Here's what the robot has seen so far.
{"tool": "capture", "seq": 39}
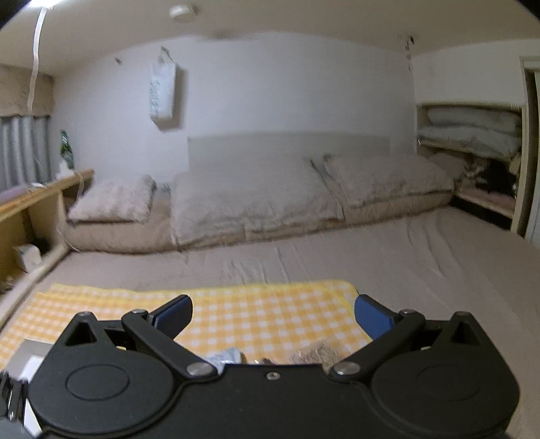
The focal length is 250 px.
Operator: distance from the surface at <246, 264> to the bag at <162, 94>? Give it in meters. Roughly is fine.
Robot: About 0.87 m, straight-line.
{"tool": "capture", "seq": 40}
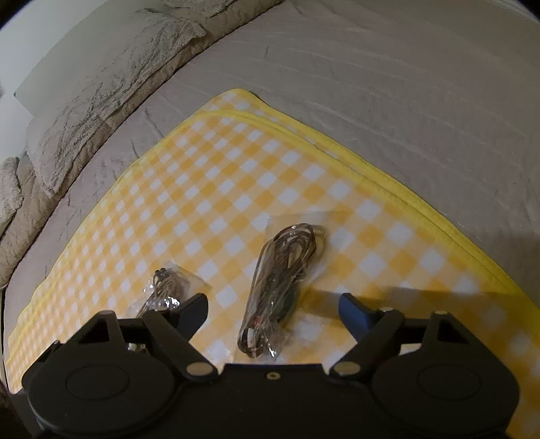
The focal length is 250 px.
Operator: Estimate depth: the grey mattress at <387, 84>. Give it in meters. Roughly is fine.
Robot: That's 0.29 m.
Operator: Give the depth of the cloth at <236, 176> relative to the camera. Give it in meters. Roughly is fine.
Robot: The cloth at <236, 176> sits about 0.31 m away.
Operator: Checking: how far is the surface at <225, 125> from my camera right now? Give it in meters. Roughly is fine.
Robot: About 0.36 m from the camera.
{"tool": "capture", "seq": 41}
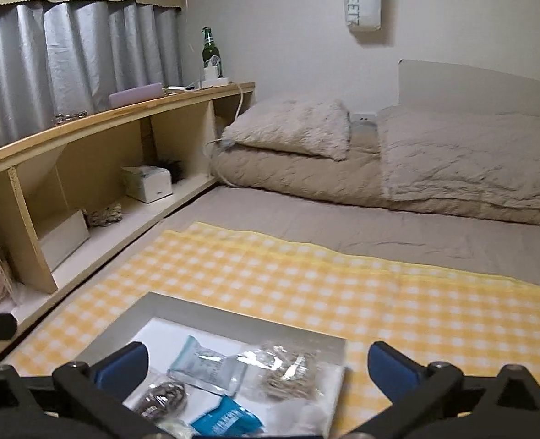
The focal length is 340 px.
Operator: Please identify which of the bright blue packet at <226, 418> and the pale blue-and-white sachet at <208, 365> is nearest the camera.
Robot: the bright blue packet
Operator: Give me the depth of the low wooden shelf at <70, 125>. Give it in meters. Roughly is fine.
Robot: Close to 0.54 m.
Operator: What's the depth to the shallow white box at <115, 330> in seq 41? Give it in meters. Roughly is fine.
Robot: 0.43 m, roughly.
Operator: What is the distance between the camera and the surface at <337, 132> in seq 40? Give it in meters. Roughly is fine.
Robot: It's 0.28 m away.
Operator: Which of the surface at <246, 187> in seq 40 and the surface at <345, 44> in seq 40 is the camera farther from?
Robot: Probably the surface at <345, 44> in seq 40.
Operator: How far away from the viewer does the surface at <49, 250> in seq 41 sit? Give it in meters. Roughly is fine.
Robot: Somewhere near 0.60 m.
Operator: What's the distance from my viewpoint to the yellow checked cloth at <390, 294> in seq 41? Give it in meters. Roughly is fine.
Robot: Estimated at 0.55 m.
